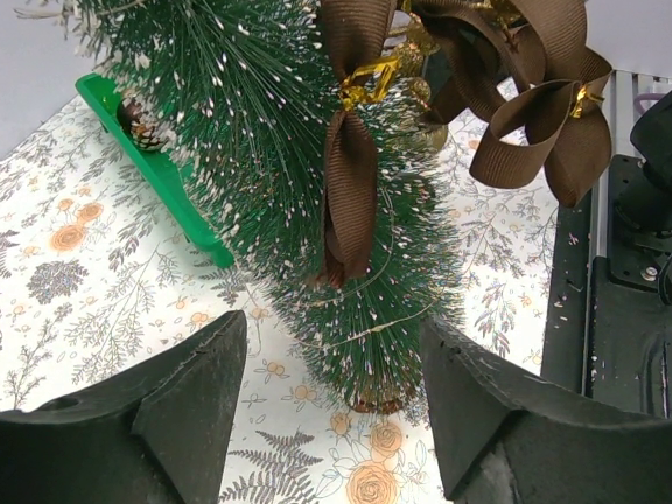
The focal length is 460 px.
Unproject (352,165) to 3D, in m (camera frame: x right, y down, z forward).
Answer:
(0.005, -0.025, 0.133)

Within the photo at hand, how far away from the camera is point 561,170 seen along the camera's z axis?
0.561 feet

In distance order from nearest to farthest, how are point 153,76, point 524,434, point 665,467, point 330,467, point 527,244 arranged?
point 665,467 → point 524,434 → point 153,76 → point 330,467 → point 527,244

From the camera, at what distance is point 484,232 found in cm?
50.7

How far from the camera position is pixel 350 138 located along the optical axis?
12.9 cm

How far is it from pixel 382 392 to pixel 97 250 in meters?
0.373

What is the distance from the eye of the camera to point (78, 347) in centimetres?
43.2

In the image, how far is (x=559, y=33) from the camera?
0.129 m

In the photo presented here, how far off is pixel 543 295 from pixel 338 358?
291 mm

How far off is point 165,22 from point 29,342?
44.8cm

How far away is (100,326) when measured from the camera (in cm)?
44.6

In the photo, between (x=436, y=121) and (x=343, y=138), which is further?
(x=436, y=121)

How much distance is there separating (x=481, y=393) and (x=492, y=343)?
0.361 meters

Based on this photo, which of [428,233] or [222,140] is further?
[428,233]

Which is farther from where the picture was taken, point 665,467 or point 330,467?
point 330,467

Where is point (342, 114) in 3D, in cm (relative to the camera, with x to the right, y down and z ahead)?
(0.2, -3.7, 12.4)

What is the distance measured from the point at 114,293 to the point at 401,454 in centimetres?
32.6

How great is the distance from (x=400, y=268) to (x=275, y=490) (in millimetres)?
253

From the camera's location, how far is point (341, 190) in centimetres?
13.1

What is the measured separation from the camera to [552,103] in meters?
0.134

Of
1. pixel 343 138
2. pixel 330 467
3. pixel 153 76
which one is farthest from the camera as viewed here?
pixel 330 467

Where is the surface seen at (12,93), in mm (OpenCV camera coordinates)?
(-428, -209, 602)

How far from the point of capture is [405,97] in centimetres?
15.2
